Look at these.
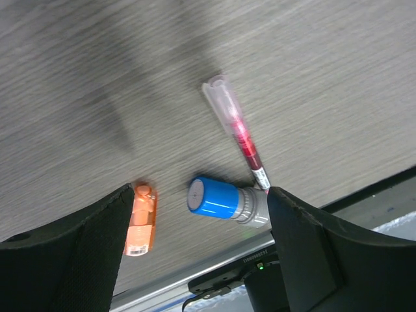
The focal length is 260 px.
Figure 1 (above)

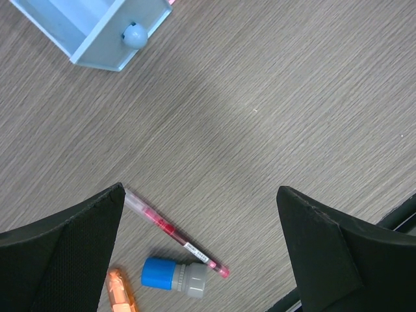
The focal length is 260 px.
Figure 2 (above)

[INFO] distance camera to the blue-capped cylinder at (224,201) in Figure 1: 187 millimeters.
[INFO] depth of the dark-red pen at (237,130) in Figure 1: 163 millimeters.
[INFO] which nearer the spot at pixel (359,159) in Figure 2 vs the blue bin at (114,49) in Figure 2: The blue bin at (114,49) in Figure 2.
